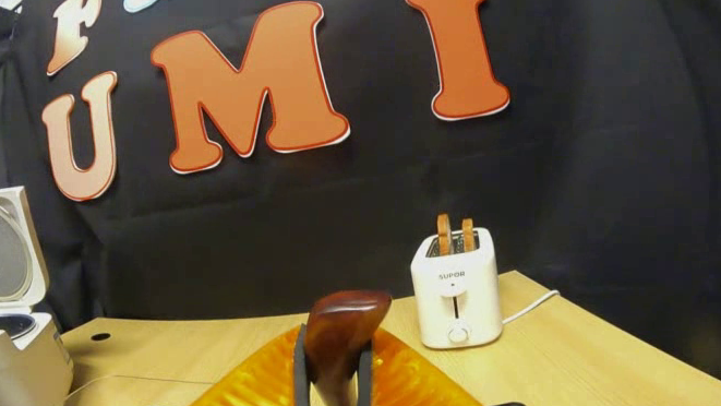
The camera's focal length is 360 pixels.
- spatial distance the spoon at 341,350 to the spot at 136,62 (cm): 84
- distance from camera to the toaster at 456,301 (cm): 50
- the spoon at 341,350 range from camera (cm): 12
